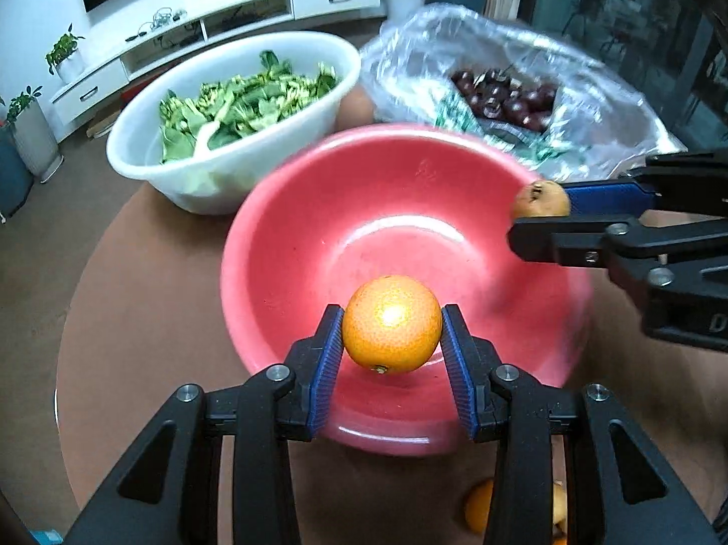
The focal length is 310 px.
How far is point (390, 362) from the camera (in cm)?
9.6
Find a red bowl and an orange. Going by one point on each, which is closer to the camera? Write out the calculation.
Red bowl: pixel (416, 202), depth ~ 22.4 cm
Orange: pixel (391, 322), depth ~ 9.9 cm
Comparison: 9.9 < 22.4
Closer: orange
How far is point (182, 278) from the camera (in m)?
0.194
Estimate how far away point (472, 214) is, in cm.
21.3
